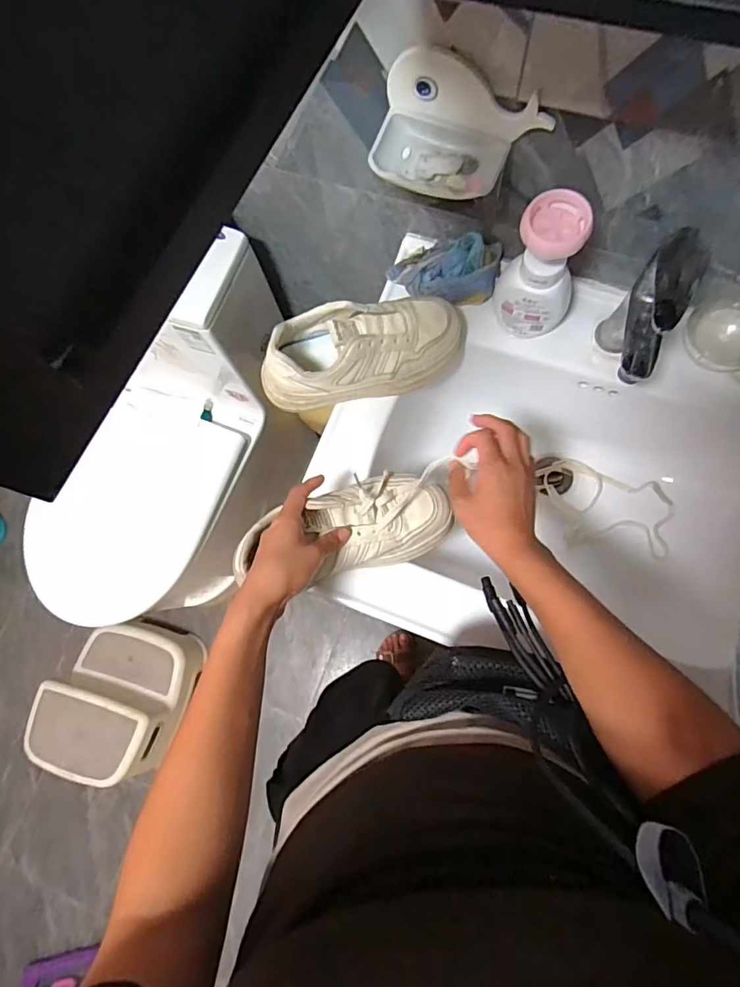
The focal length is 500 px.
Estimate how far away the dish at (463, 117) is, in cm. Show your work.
Endpoints: (399, 54), (553, 130)
True size ≈ 16.3 cm
Size in the image = √((553 - 399)² + (130 - 54)²) = 172 px
Depth = focal length · true size / size in the image = 500 · 16.3 / 172 = 47.4 cm
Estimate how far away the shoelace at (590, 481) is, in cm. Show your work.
Endpoints: (535, 489), (673, 514)
True size ≈ 19.6 cm
Size in the image = √((673 - 535)² + (514 - 489)²) = 140 px
Depth = focal length · true size / size in the image = 500 · 19.6 / 140 = 70.0 cm
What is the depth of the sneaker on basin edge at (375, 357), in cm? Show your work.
Endpoints: (260, 374), (466, 324)
True size ≈ 24.6 cm
Size in the image = √((466 - 260)² + (374 - 324)²) = 212 px
Depth = focal length · true size / size in the image = 500 · 24.6 / 212 = 58.0 cm
